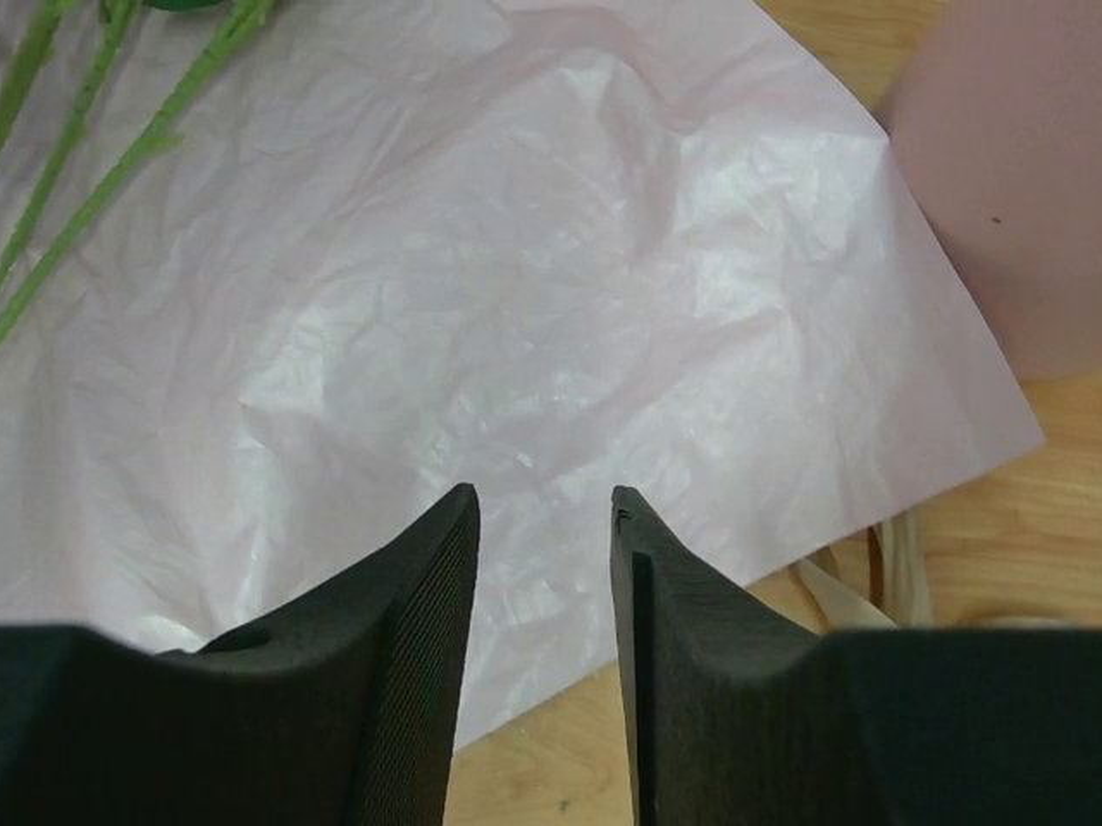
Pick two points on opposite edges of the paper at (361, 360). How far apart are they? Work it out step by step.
Actual size ≈ 26.5 cm
Edge pixels: (217, 85), (539, 701)
Size in pixels = √((539 - 217)² + (701 - 85)²) = 695 px
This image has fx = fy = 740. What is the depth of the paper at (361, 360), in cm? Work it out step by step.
Depth = focal length × actual size / size in pixels = 740 × 26.5 / 695 = 28.2 cm
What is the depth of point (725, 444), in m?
0.25
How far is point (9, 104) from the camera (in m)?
0.28
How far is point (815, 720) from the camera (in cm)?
3.6
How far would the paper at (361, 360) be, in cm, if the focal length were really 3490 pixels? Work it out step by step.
Depth = focal length × actual size / size in pixels = 3490 × 26.5 / 695 = 133.1 cm
